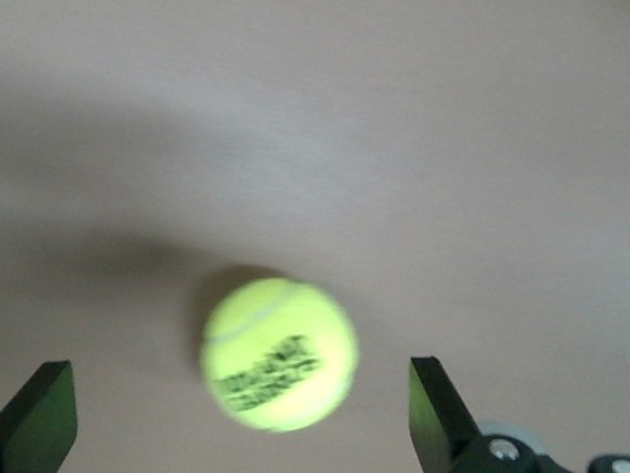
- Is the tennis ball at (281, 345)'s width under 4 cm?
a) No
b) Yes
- a)
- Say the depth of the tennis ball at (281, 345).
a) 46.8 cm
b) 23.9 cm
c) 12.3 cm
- b)
